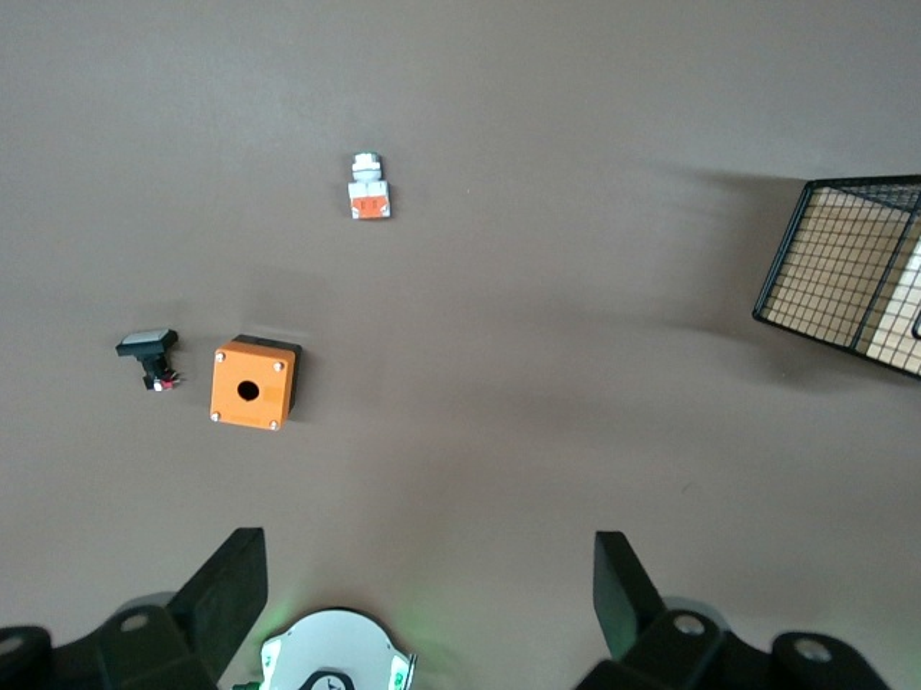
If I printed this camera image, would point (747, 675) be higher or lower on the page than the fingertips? Lower.
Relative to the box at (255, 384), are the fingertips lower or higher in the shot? Lower.
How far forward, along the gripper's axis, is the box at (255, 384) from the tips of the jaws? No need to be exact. 16 inches.
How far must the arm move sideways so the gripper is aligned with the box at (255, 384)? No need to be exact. 8 inches to the left.
